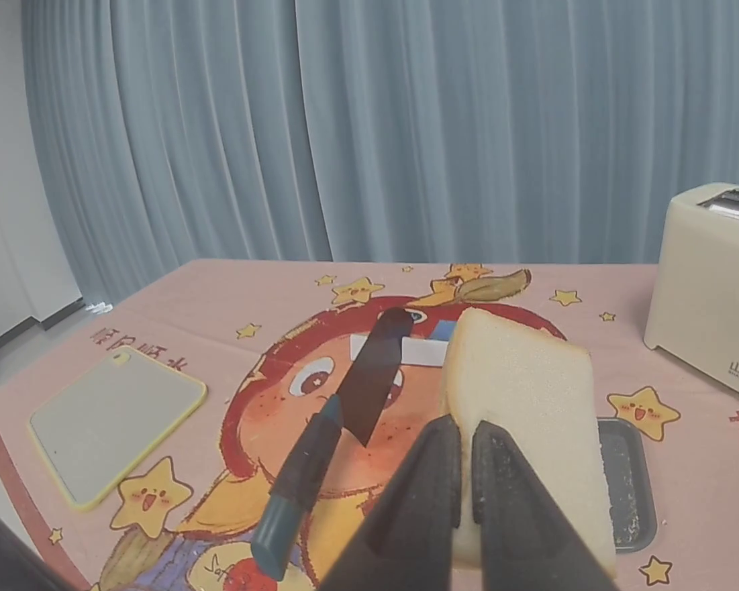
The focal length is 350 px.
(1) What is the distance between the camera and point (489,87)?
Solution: 0.783 meters
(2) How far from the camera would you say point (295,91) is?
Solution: 1.040 meters
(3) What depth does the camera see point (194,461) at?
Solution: 0.309 meters
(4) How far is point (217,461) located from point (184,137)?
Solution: 1.540 meters
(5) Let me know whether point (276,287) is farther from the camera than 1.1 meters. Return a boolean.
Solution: false
